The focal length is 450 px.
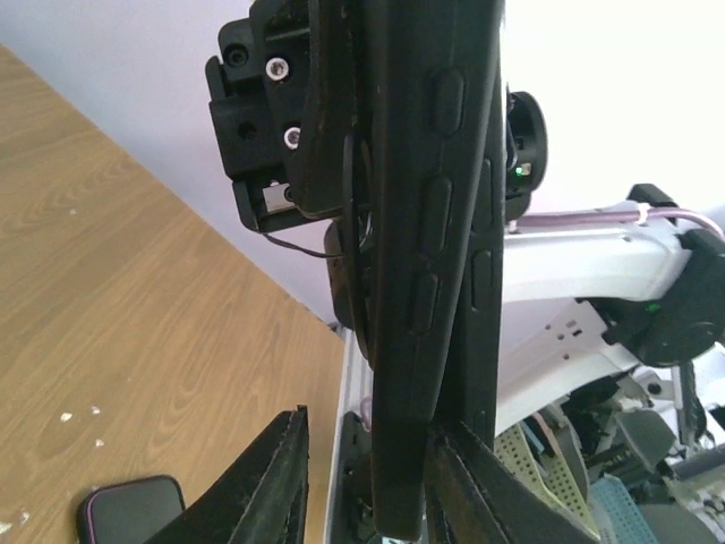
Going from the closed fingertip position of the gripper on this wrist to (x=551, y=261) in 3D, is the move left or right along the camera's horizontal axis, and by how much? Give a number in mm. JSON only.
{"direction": "right", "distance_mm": 124}

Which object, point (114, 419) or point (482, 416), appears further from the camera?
point (114, 419)

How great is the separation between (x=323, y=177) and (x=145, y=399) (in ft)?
1.156

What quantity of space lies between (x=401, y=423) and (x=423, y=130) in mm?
56

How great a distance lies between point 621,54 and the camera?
1.830ft

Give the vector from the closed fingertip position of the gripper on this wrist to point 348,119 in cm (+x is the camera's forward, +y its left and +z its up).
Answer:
(0.8, 0.4, 7.1)

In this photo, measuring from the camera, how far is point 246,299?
0.594 m

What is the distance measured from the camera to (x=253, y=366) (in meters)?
0.528

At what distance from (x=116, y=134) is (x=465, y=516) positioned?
0.718 m

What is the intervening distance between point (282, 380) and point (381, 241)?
511mm

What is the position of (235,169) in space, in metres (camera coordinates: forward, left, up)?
(0.146, 0.041, 0.035)

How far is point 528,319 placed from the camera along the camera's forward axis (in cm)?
78.1

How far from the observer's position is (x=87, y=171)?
507 mm

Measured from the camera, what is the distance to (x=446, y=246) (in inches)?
2.73

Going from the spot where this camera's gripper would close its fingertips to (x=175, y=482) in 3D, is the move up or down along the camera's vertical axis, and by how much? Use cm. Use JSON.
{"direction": "down", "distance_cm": 13.2}

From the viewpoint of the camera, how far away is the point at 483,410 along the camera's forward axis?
0.318 ft

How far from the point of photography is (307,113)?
10.7 cm

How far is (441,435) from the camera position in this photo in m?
0.076

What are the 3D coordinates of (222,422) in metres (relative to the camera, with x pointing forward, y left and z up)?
(0.443, 0.138, -0.145)

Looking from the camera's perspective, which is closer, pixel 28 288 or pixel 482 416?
pixel 482 416

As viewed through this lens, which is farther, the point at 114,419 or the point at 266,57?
the point at 114,419

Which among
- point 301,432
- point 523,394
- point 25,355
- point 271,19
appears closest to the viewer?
point 301,432

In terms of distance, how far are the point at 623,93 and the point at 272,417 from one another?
23.87 inches

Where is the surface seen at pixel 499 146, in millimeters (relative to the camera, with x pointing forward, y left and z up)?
(74, -23, 22)

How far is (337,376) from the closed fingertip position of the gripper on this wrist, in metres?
0.567

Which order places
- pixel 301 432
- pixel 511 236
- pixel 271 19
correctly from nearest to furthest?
pixel 301 432 < pixel 271 19 < pixel 511 236

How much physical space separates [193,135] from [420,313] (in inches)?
25.34
